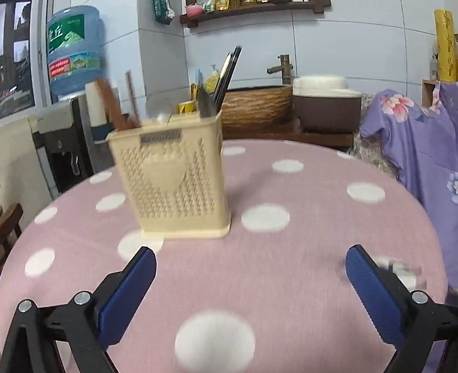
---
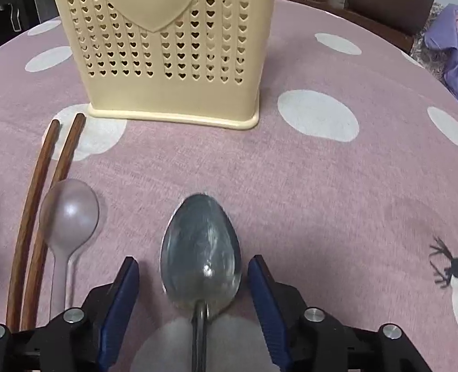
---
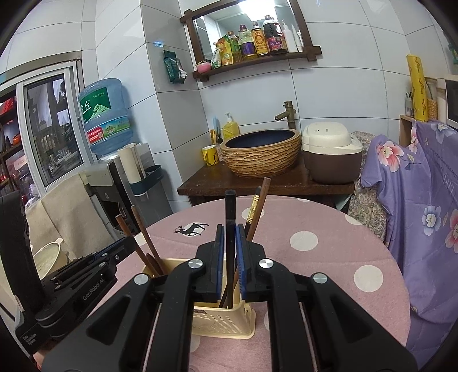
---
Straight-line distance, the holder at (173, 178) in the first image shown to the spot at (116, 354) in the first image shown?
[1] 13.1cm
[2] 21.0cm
[2] 21.0cm
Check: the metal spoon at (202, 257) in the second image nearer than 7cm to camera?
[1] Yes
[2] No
[2] No
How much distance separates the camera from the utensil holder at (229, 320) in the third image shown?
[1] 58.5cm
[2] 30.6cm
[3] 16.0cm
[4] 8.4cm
[3] 16.0cm
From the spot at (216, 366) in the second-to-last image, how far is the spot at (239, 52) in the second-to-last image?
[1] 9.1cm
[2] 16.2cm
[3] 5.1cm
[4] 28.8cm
[2] 16.2cm
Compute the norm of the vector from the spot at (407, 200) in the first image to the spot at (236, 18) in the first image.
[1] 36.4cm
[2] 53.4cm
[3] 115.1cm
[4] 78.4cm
[3] 115.1cm
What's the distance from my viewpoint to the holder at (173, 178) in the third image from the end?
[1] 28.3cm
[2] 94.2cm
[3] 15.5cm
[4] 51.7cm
[1] 28.3cm
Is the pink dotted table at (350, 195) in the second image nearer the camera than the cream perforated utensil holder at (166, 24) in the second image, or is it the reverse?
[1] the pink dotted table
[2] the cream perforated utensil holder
[2] the cream perforated utensil holder
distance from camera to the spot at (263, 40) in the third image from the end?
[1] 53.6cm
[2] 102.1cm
[2] 102.1cm
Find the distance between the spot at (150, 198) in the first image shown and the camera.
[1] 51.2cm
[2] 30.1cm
[2] 30.1cm
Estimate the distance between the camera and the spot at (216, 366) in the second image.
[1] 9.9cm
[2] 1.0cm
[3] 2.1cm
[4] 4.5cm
[1] 9.9cm
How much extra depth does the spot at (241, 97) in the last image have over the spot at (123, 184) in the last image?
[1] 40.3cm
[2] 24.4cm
[2] 24.4cm
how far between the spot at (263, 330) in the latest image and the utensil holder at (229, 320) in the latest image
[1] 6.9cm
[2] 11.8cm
[2] 11.8cm
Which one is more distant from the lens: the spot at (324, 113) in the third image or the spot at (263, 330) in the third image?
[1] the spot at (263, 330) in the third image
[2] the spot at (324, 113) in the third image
[2] the spot at (324, 113) in the third image
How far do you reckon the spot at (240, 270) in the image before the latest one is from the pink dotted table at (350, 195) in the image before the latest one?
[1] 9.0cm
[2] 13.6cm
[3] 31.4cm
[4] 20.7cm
[1] 9.0cm
